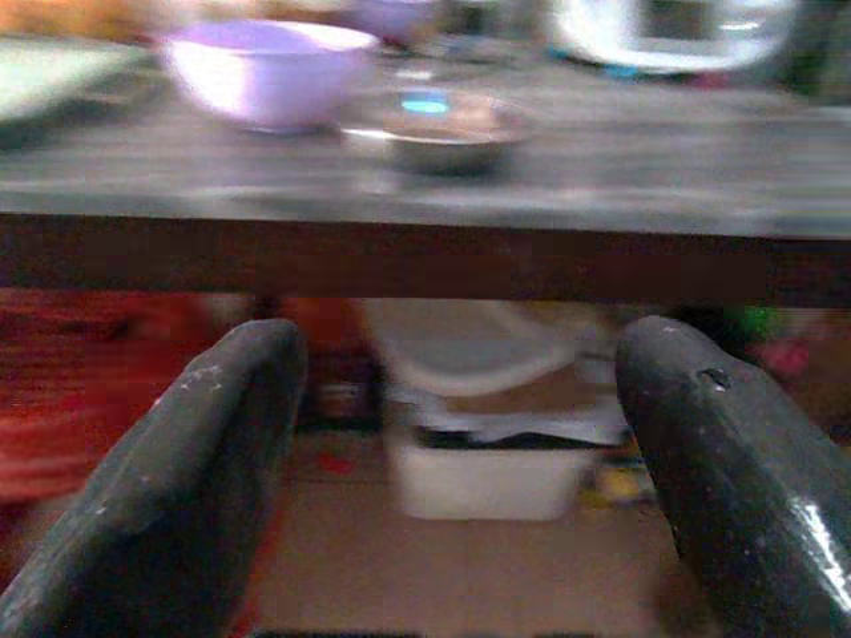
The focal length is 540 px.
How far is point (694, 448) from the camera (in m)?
0.07
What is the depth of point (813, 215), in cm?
34.7
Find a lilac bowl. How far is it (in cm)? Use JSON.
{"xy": [263, 73], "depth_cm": 34.9}
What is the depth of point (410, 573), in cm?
84.3
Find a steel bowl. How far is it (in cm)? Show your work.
Location: (471, 125)
Opposite edges: (342, 123), (529, 138)
Apparent span = sqrt((529 - 342)**2 + (138 - 123)**2) = 188 px
Actual span ~ 14.7 cm
Depth = focal length * actual span / apparent span = 540 * 14.7 / 188 = 42.2 cm
